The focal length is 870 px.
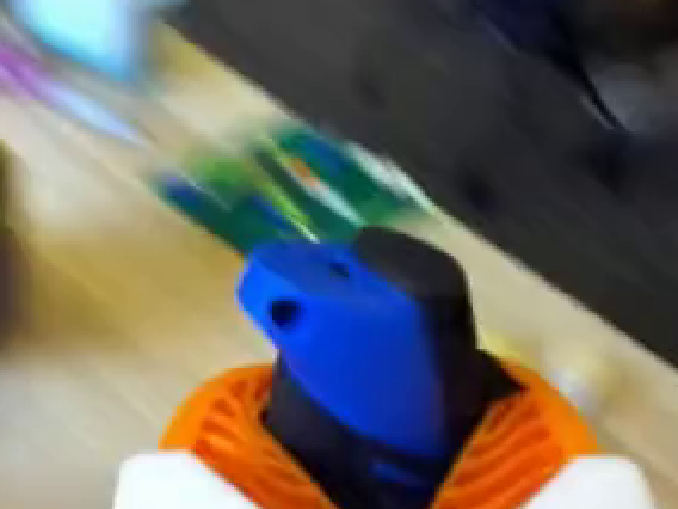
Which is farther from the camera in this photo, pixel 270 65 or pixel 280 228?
pixel 270 65

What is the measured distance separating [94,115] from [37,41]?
11.1 centimetres

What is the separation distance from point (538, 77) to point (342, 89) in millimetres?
574

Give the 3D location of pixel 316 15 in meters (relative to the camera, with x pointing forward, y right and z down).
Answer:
(2.377, -0.058, -0.634)

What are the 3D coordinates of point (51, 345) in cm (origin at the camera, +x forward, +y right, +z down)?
(51.4, -16.7, 5.3)

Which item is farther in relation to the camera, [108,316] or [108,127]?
[108,127]

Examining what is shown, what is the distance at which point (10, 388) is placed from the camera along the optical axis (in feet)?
1.603

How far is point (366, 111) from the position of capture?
209.1cm

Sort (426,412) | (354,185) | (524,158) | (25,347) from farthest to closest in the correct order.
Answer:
1. (524,158)
2. (354,185)
3. (25,347)
4. (426,412)

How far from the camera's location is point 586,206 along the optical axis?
197.5cm

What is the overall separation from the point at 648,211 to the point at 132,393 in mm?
1741

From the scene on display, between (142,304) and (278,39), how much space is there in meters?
1.797

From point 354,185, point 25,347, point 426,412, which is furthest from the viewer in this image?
point 354,185

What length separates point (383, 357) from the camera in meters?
0.158

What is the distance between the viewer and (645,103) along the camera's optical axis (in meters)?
2.343

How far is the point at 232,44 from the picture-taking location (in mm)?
2197

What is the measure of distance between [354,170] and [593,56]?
1.858 metres

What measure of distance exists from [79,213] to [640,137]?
1.912 meters

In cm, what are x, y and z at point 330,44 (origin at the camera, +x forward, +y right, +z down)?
(228.5, -1.9, -53.8)

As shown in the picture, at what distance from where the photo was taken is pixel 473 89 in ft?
7.405

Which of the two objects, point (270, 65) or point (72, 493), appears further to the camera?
point (270, 65)

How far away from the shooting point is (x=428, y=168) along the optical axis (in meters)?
1.967

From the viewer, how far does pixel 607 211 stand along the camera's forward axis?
198.2 centimetres
